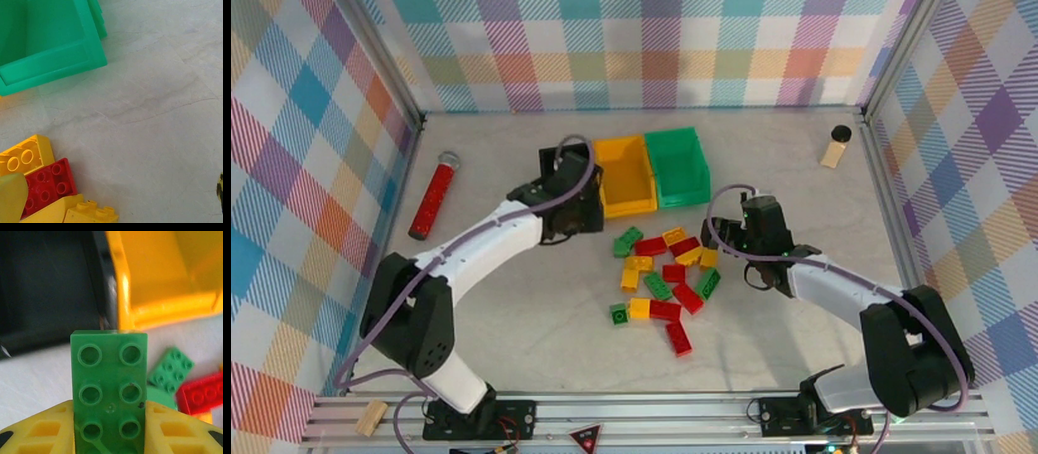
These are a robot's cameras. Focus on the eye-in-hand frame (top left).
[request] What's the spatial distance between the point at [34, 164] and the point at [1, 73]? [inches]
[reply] About 3.7in.
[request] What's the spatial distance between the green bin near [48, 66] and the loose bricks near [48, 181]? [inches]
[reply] About 4.1in.
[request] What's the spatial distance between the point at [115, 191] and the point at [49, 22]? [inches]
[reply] About 8.9in.
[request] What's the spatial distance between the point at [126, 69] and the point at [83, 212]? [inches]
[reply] About 5.4in.
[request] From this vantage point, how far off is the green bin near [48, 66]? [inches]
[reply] About 7.1in.
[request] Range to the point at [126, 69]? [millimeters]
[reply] About 199mm.
